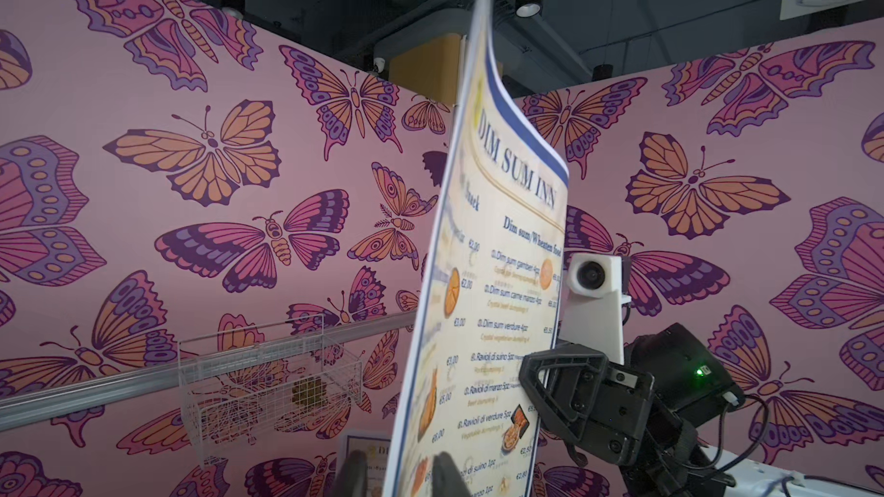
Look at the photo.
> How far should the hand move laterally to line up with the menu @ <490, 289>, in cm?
Roughly 4.4 centimeters right for the menu @ <490, 289>.
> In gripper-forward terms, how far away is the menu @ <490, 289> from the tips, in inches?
3.3 inches forward.
